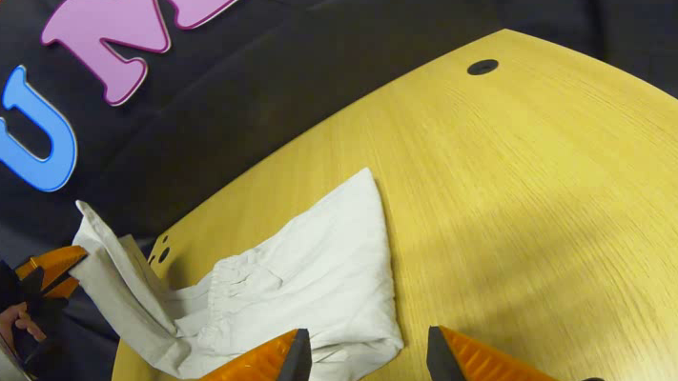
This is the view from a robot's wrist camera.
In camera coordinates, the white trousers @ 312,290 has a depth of 28.3 cm.
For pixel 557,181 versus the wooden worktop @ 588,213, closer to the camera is the wooden worktop @ 588,213.
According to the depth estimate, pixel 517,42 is 44.1 cm from the camera.
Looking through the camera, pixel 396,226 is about 30.7 cm away.
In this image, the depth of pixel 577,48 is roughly 42.1 cm.
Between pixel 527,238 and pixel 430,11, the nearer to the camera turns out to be pixel 527,238.
